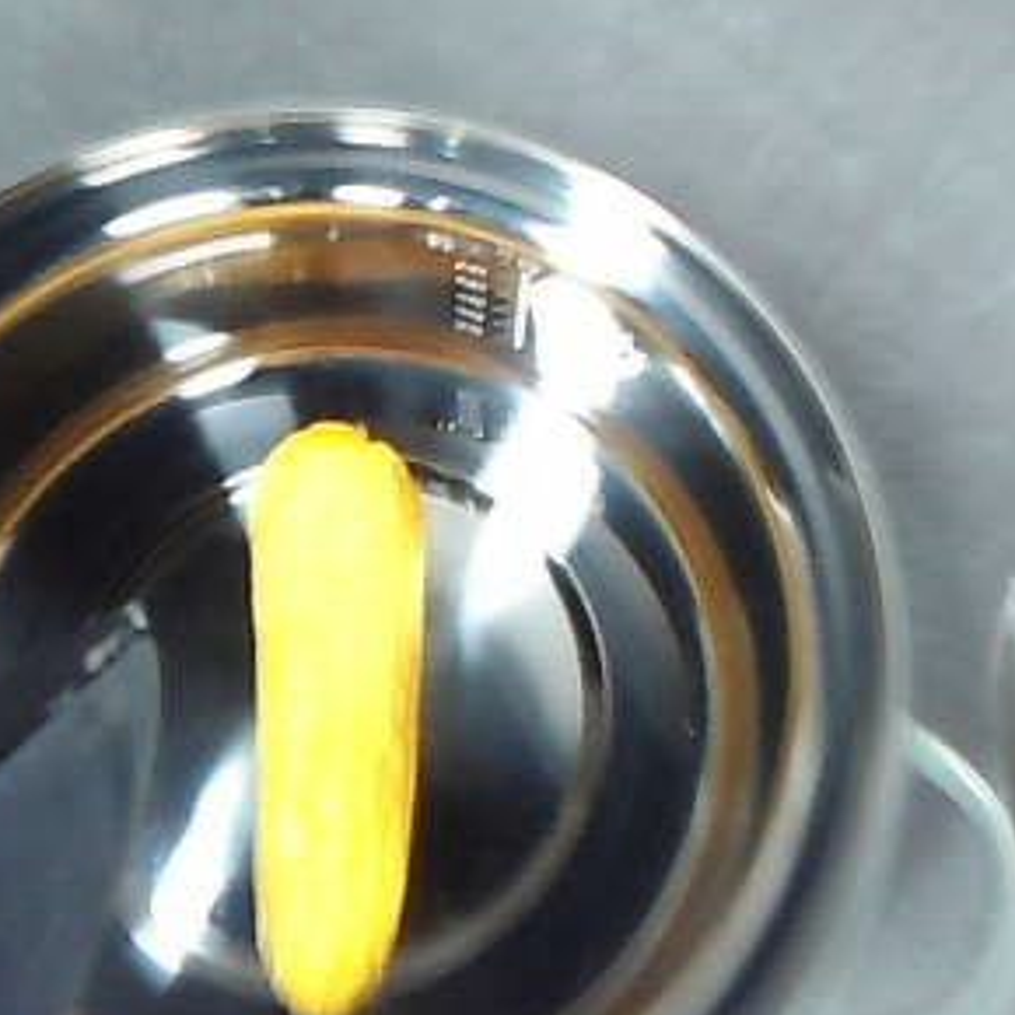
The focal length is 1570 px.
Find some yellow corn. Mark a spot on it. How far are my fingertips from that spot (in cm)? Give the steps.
Where the fingertips would meet: pixel (618, 727), depth ~ 12.3 cm
Yellow corn: pixel (341, 509), depth ~ 35.9 cm
Forward = object depth - fingertip depth = 35.9 - 12.3 = 23.6 cm
Right of the fingertips ~ -6.1 cm
Down from the fingertips ~ 0.7 cm
Total distance = sqrt(forward**2 + right**2 + down**2) = sqrt(23.6**2 + (-6.1)**2 + 0.7**2) = 24.4 cm
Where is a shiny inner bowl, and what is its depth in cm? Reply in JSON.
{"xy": [12, 456], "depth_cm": 34.4}
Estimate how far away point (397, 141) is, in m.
0.338
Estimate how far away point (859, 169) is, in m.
0.507
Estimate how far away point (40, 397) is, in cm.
34.4
